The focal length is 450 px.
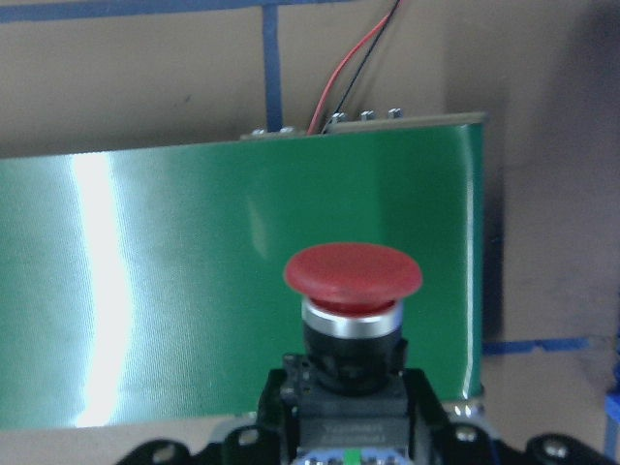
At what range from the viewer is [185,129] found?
29.3 centimetres

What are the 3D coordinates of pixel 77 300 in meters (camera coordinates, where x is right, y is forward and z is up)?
(-0.126, 0.241, -0.037)

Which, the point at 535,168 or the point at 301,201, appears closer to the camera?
the point at 301,201

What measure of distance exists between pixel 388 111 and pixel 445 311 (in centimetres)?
13.1

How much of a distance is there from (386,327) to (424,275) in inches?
4.44

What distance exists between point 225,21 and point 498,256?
23.6 centimetres

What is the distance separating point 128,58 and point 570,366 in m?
0.37

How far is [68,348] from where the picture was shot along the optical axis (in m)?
0.24

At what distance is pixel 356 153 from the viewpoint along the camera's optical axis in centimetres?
22.7

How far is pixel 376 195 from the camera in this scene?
0.23m

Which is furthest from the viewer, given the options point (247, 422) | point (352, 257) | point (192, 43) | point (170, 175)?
point (192, 43)

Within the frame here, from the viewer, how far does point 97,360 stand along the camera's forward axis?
246 millimetres

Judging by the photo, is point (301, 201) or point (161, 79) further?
point (161, 79)

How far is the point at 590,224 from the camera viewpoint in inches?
11.99

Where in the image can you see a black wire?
(352,83)

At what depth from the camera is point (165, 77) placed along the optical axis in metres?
0.29

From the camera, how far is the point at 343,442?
13.6 centimetres

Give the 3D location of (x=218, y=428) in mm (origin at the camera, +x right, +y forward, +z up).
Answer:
(-25, 119, -52)

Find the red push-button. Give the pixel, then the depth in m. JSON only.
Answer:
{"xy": [354, 272], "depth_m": 0.141}
